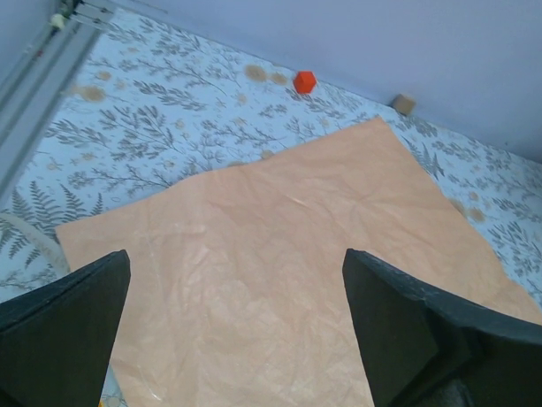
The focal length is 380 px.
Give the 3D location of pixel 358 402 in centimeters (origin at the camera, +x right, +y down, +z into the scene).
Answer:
(9.3, 21.4, 41.1)

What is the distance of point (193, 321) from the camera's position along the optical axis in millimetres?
384

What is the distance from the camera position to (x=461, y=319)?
8.0cm

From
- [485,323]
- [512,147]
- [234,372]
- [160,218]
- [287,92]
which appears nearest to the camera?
[485,323]

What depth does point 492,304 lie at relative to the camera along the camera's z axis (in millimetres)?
551

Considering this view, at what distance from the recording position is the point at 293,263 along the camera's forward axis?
46.3cm

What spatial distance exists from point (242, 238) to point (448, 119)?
49.1cm

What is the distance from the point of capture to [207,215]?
442 mm

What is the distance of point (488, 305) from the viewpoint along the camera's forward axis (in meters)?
0.546

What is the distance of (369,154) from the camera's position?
0.614 metres

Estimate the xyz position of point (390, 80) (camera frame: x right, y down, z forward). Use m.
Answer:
(0.202, -0.209, 0.668)

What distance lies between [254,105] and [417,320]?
0.522m

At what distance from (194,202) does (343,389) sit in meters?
0.264

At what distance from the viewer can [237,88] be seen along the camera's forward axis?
584 millimetres

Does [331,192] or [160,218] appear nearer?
[160,218]

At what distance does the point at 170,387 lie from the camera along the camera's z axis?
0.351 meters

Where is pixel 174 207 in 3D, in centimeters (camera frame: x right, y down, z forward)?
(-11.2, 0.5, 43.2)

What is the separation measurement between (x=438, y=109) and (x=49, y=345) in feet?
2.444

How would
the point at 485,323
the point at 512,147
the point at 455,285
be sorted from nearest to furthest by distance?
the point at 485,323 < the point at 455,285 < the point at 512,147

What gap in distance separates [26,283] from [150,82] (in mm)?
314

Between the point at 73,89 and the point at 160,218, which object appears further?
the point at 73,89

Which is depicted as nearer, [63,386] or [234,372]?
[63,386]

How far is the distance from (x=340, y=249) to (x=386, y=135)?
0.250 metres
